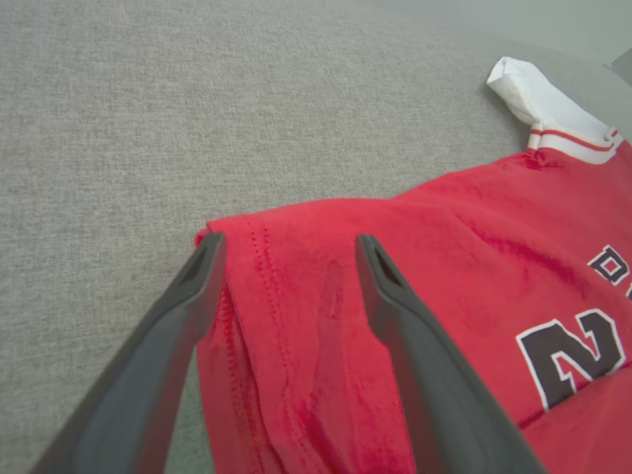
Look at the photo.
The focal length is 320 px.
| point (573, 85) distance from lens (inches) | 14.5 |
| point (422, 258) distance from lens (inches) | 6.7 |
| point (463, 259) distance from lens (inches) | 7.0 |
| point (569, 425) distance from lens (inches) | 6.5 |
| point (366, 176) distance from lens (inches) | 7.1 |
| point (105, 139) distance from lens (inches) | 5.1 |
